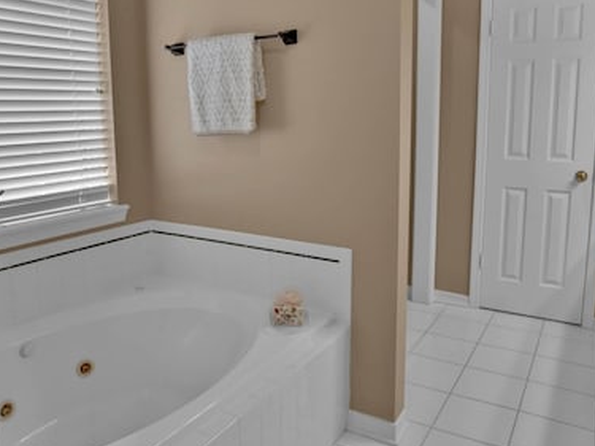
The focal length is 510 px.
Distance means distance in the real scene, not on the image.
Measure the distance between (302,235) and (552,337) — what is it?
1809 mm

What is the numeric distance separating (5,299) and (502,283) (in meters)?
2.79

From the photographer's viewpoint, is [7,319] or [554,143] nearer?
[7,319]

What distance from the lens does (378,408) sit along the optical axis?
7.06 ft

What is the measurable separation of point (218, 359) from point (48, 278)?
796 mm

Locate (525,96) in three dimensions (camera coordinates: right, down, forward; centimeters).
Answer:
(137, -76, 302)

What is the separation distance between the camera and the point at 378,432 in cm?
216

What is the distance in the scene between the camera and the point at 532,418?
2294 mm

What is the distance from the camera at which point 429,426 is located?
2257mm

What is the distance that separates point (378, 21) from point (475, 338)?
6.56 ft

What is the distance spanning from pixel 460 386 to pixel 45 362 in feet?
6.11

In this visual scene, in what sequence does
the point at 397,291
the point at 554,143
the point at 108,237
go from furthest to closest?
the point at 554,143, the point at 108,237, the point at 397,291

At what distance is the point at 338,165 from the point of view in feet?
6.69

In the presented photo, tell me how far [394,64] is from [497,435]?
1562 mm

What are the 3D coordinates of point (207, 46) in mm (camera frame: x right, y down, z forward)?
(-392, -764, 2169)

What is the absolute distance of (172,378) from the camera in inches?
90.6

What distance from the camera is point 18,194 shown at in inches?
81.8

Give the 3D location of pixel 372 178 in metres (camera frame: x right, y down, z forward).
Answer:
(0.29, -0.17, 1.98)

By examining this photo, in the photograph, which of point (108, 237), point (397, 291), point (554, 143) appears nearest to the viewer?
point (397, 291)

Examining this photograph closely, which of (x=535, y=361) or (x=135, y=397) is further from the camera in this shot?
(x=535, y=361)

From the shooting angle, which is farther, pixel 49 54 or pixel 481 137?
pixel 481 137

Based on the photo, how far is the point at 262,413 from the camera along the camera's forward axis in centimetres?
164

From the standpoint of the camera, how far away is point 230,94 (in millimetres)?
2153
